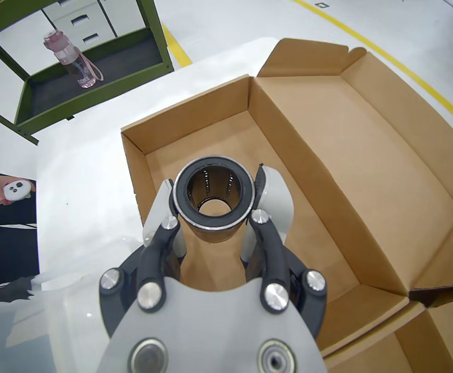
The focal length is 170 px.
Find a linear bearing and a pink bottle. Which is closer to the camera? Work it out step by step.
Linear bearing: at (216, 221), depth ≈ 10.1 cm
Pink bottle: at (71, 60), depth ≈ 60.3 cm
Comparison: 10.1 < 60.3
Closer: linear bearing
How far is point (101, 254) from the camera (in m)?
0.25
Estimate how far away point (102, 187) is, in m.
0.29
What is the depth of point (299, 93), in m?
0.25
